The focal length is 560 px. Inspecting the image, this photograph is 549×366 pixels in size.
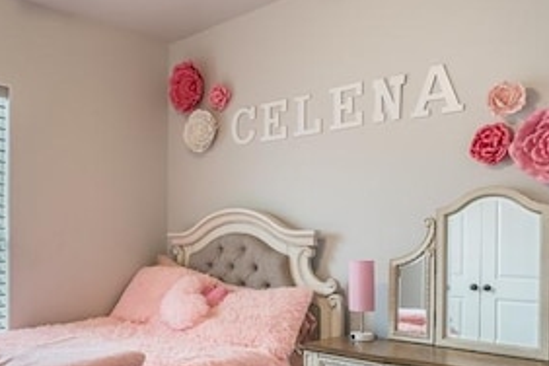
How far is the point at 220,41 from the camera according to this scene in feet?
12.1

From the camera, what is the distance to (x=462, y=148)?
9.06 feet

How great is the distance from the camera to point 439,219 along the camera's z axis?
269cm

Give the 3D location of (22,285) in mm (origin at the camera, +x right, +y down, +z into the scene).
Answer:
(-1441, 583, 2984)

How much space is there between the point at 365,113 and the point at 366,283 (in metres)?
0.88

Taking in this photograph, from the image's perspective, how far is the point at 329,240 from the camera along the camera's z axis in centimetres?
310

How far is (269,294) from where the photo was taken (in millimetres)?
2925

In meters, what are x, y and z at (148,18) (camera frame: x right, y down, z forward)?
(-0.80, -1.02, 3.54)

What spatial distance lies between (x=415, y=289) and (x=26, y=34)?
2.50 m

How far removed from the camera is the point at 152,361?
7.29 feet

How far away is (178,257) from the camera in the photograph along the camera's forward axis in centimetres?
364

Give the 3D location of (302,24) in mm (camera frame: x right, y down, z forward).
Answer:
(125, -863, 3314)

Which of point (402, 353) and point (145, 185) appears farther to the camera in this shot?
point (145, 185)

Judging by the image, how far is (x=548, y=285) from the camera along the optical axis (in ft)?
7.90

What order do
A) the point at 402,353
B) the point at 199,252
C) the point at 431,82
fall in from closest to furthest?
the point at 402,353 < the point at 431,82 < the point at 199,252

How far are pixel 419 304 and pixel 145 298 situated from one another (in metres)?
1.51

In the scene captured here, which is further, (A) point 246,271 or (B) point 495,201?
(A) point 246,271

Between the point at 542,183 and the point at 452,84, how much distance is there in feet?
1.92

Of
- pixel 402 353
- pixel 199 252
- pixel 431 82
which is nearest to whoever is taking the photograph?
pixel 402 353

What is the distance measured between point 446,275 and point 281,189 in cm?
105

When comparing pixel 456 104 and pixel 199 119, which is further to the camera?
pixel 199 119

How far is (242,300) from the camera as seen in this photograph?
295 centimetres

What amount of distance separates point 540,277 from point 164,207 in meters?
2.32
